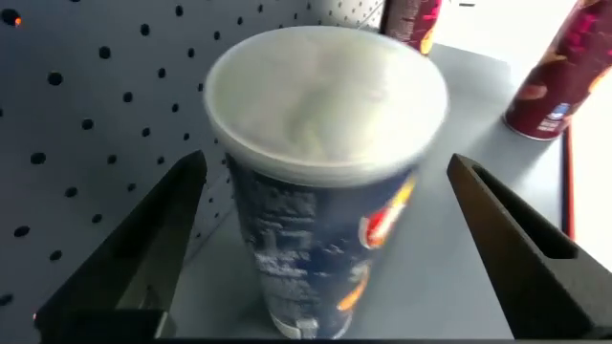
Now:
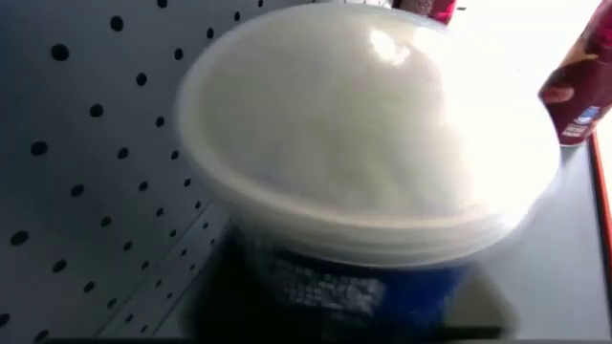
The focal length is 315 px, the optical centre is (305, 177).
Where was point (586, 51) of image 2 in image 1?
[557, 52]
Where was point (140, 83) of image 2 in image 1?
[160, 76]
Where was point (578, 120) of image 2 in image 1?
[551, 116]
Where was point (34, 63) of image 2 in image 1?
[87, 60]
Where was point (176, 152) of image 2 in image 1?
[187, 134]
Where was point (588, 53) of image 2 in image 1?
[558, 55]
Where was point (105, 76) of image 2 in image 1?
[135, 70]
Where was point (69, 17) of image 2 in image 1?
[111, 26]
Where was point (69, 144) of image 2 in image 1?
[107, 122]
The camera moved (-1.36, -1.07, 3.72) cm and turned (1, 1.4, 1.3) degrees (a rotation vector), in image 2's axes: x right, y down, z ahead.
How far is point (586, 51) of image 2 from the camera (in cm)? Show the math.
In image 1: (557, 52)
Lens distortion: small
Without the rotation = (557, 52) rotated by (-1, -1.4, -1.3) degrees = (540, 55)
Shift in x = 540 - 586 = -46 px
Pixels from centre = 540 - 305 = 235 px
Depth = (focal length · move right - pixels from centre · move ahead) / shift = (315 · (-1.36) - 235 · 3.72) / (-46) = (-428.4 - 874.2) / (-46) = -1302.6 / (-46) = 28.3 cm
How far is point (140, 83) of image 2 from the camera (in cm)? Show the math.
In image 1: (160, 76)
Lens distortion: small
Without the rotation = (160, 76) rotated by (-1, -1.4, -1.3) degrees = (149, 84)
Shift in x = 149 - 140 = 9 px, too small to triangulate
Depth by eye ≈ 14.8 cm
